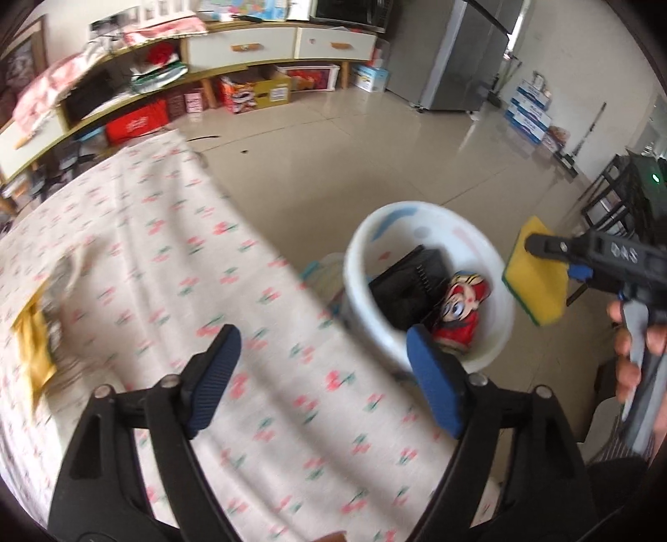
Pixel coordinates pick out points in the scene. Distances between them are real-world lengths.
What is the Euclidean distance between the spot at (141, 366) and the spot at (495, 355)?
Answer:
0.286 m
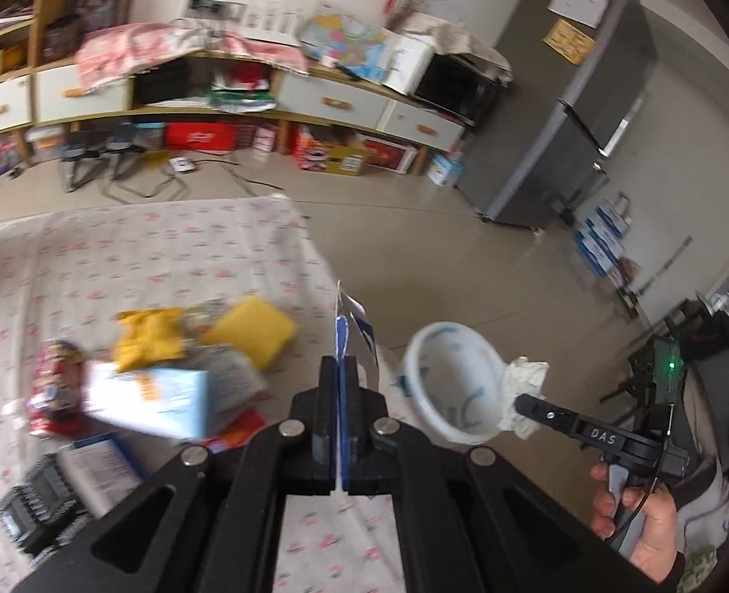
What is the Euclidean distance between the spot at (95, 134) and the spot at (292, 146)?
Answer:
0.823 m
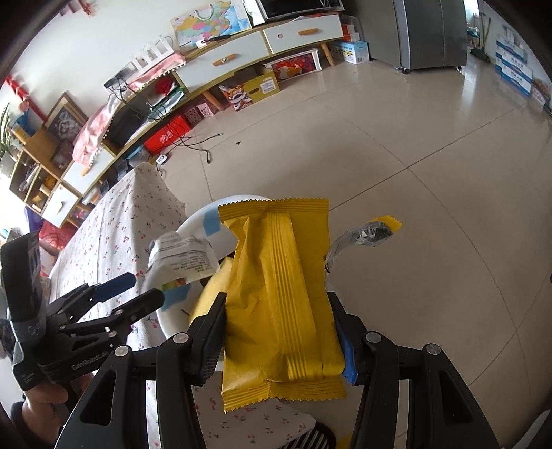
What is the Euclidean distance between the spot at (351, 296) and the spot at (263, 158)?
Answer:
0.549 m
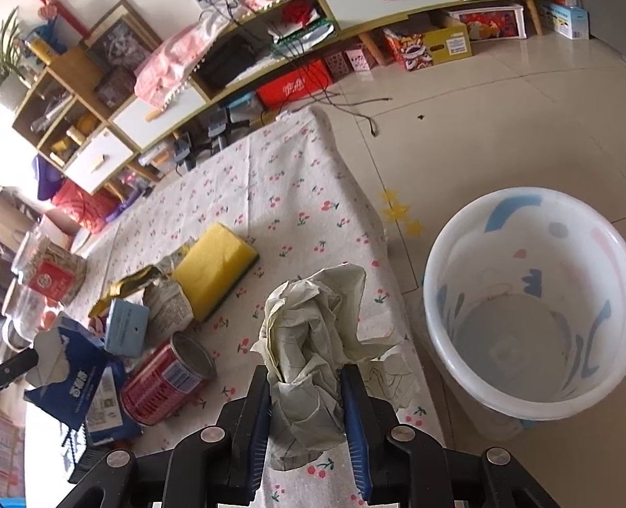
What is the Euclidean distance between the spot at (178, 119) and the spot at (503, 93)?
Answer:
1.158 m
